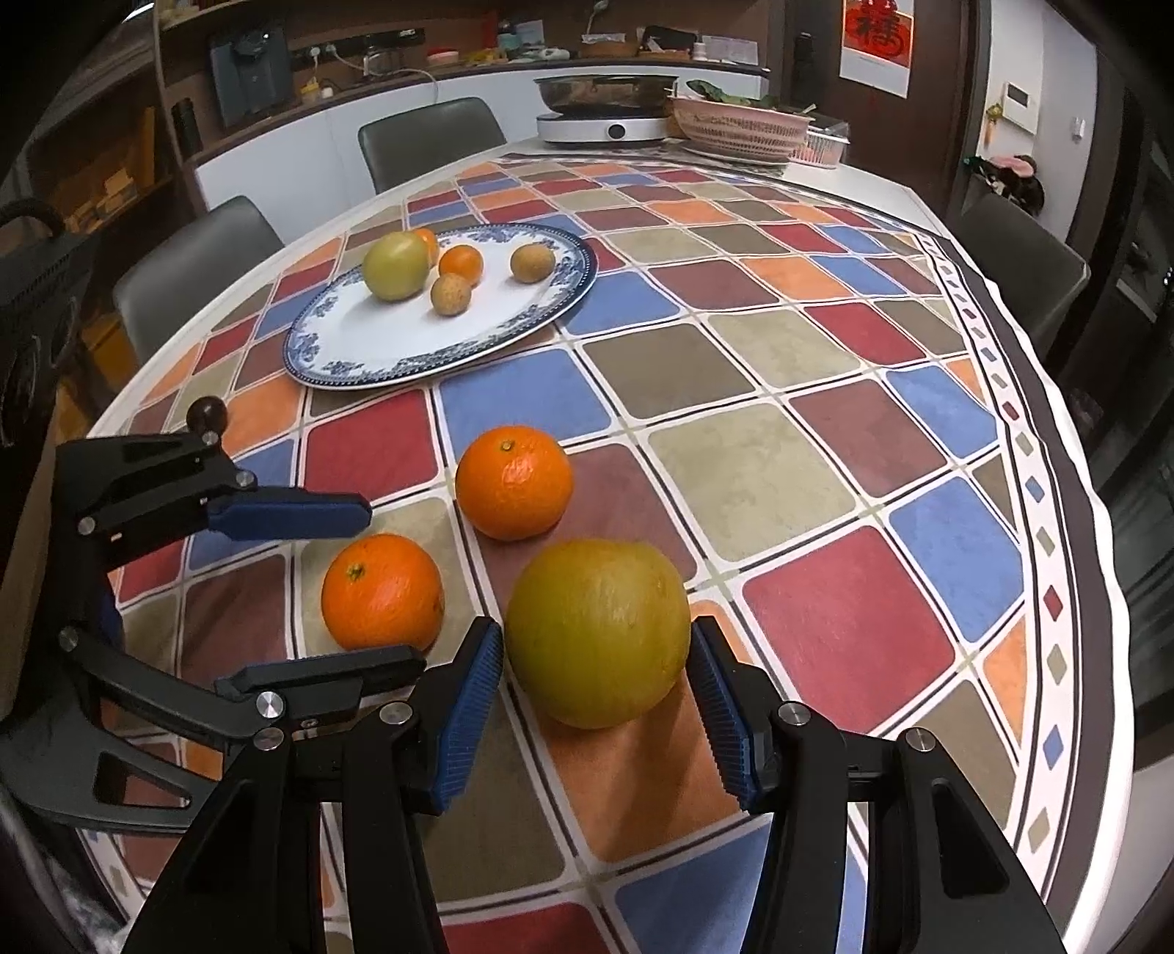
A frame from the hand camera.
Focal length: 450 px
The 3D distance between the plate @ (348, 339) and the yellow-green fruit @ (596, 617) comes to 0.257 meters.
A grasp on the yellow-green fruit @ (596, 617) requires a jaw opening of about 0.044 meters.
